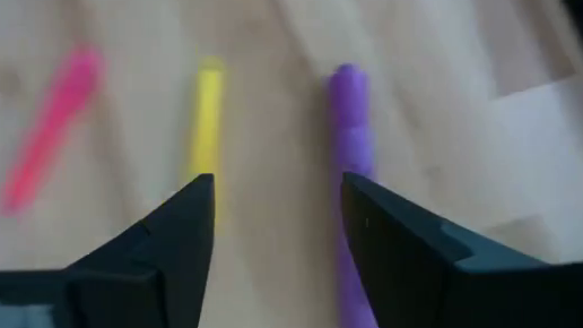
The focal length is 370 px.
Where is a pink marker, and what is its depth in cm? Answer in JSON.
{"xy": [75, 85], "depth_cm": 18.2}
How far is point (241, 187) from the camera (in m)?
0.170
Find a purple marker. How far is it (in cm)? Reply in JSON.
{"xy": [348, 80], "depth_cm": 16.7}
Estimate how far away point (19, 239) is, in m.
0.172
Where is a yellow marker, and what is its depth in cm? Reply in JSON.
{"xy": [210, 77], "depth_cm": 17.8}
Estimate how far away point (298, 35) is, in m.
0.181
